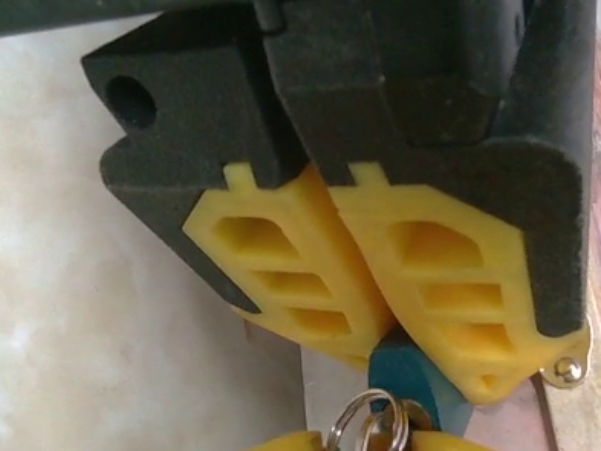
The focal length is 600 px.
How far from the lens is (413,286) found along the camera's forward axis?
0.074m

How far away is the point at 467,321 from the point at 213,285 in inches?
1.50

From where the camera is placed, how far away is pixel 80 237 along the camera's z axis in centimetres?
18.1

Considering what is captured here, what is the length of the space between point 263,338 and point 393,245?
0.142 metres

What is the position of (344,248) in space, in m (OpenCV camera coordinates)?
(0.006, 0.003, 0.076)

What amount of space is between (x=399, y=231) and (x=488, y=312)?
18 millimetres

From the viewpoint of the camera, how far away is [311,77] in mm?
51

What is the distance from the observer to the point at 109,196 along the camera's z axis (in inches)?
7.54

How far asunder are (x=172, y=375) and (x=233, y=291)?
99 millimetres

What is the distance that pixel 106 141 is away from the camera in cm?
19.8

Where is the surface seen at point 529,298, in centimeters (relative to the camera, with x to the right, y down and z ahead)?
(2.7, 0.9, 6.9)

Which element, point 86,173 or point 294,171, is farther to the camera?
point 86,173

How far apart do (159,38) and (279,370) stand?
0.154 metres

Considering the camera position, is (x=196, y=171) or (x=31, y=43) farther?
(x=31, y=43)

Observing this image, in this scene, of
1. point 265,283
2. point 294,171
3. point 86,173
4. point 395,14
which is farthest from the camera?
point 86,173

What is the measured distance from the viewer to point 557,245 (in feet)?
0.193

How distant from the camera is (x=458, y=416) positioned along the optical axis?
9.9cm

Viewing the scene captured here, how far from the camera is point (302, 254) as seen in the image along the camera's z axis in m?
0.077

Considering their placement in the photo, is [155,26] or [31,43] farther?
[31,43]

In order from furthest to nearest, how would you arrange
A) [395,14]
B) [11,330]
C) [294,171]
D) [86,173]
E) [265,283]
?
[86,173]
[11,330]
[265,283]
[294,171]
[395,14]

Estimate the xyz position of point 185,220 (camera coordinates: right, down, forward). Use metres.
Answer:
(-0.014, -0.001, 0.078)

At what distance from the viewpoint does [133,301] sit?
0.601 ft

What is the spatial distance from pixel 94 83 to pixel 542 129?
46 mm
